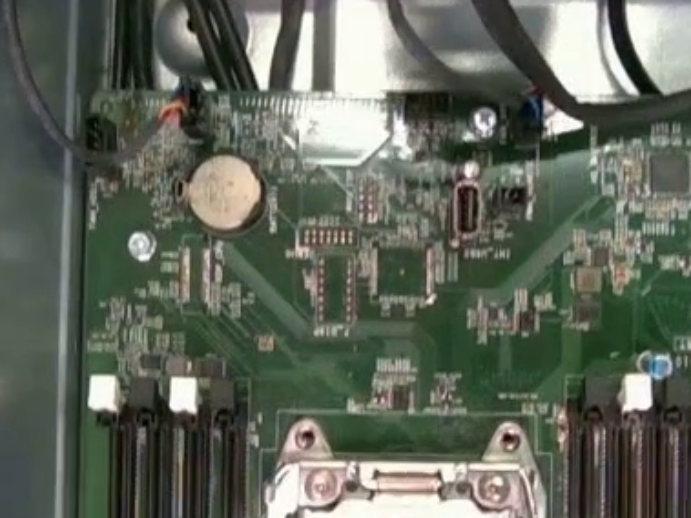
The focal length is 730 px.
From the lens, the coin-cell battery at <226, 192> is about 20.1 cm away.
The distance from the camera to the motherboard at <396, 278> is 20.2 cm.
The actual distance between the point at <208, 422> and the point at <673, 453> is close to 12.6 cm.
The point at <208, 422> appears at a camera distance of 19.5 cm.
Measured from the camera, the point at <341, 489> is 19.0 cm away.
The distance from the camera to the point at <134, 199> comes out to 20.9 cm.
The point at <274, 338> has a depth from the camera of 20.2 cm.
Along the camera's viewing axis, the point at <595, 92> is 22.0 cm out.
